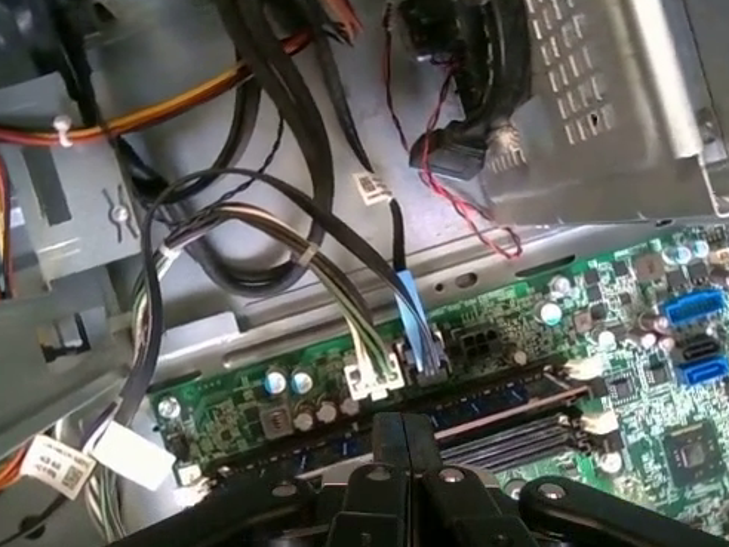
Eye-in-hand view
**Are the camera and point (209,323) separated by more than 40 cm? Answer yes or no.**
No.

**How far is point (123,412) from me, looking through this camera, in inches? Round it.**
8 in.

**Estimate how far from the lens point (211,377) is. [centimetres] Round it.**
23 cm.

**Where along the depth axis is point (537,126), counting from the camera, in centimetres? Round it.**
15 cm.

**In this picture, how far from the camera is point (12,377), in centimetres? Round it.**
15 cm.

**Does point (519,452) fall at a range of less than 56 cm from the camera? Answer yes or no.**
Yes.

